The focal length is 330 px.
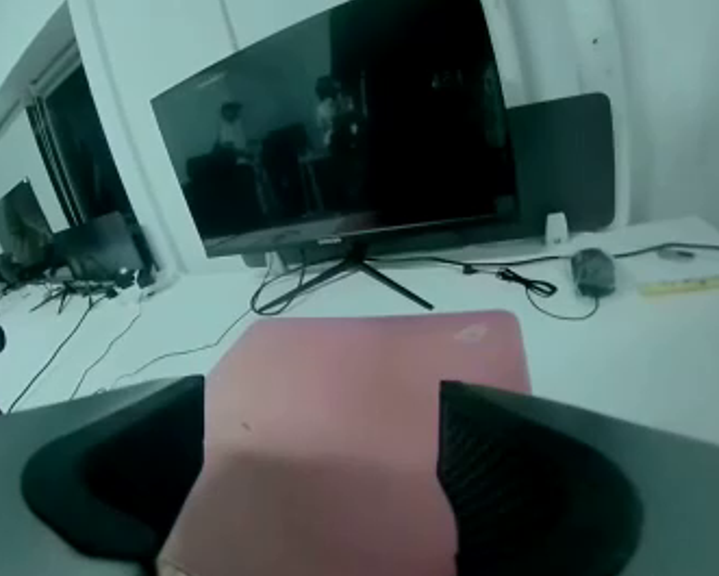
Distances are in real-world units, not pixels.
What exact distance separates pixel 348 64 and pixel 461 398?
47.7cm

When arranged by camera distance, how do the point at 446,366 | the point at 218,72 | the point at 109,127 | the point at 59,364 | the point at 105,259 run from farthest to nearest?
the point at 105,259, the point at 109,127, the point at 59,364, the point at 218,72, the point at 446,366

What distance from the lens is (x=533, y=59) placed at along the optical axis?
50.5cm

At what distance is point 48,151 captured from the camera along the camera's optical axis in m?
1.179

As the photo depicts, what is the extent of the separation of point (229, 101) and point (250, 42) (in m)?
0.288

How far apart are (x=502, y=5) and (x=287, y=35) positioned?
1.301 ft

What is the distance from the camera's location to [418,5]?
13.35 inches

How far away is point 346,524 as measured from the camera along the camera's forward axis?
275 mm

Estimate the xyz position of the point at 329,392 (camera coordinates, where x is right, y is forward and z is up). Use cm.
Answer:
(-3.7, 42.2, -13.5)

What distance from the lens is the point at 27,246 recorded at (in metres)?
0.916

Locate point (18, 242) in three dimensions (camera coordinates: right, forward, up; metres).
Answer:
(-1.388, 0.929, 0.122)

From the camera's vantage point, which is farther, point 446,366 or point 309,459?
point 446,366

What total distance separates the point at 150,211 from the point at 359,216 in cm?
80.0

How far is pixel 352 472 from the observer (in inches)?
12.61

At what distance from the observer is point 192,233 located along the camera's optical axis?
960mm

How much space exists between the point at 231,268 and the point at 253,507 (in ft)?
2.238

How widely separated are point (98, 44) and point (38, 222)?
63.1cm

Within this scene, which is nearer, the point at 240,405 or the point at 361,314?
the point at 240,405

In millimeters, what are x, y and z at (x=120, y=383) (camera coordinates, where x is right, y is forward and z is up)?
(-427, 513, -193)

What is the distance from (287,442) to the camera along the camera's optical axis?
0.366 metres

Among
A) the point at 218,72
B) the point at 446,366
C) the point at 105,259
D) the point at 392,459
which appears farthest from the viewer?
the point at 105,259

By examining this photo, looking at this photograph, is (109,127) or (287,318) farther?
(109,127)

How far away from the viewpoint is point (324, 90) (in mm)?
436
